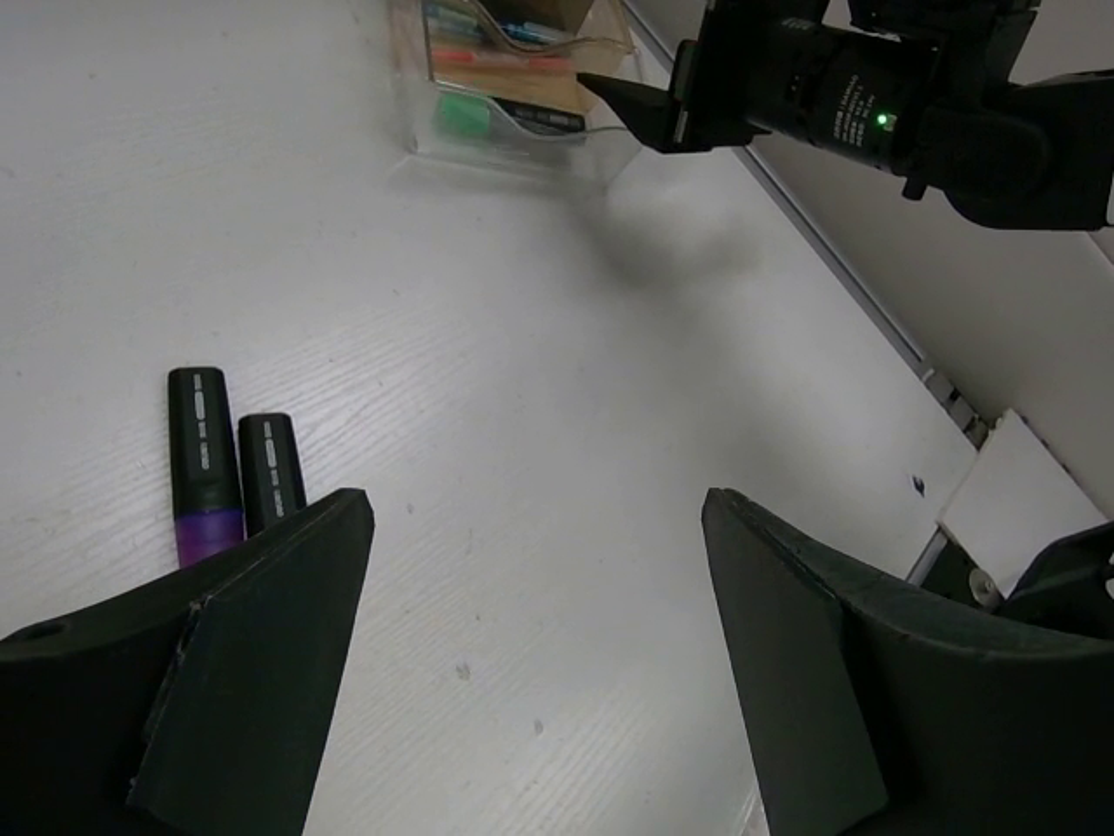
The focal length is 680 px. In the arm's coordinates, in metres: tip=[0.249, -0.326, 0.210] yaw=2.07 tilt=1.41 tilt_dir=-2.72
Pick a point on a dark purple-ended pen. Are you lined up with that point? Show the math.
Dark purple-ended pen: pixel (202, 448)
Going straight down, the gripper lands at: (365, 655)
Error right in the image ~ -0.085 m
Error up in the image ~ 0.080 m
Image right, in the arm's axes = (cos(yaw), sin(yaw)) = (cos(2.07), sin(2.07)) = (-0.479, 0.878)
Image up, in the arm's axes = (-sin(yaw), cos(yaw)) = (-0.878, -0.479)
Move = error right * image right + error up * image up = -0.085 * (-0.479, 0.878) + 0.080 * (-0.878, -0.479) = (-0.030, -0.113) m
Goal = tip + move = (0.249, -0.326) + (-0.030, -0.113) = (0.219, -0.439) m
Length of the move = sqrt((-0.030)**2 + (-0.113)**2) = 0.117 m
Lined up (within 0.02 m)? 0.117 >= 0.02, so no
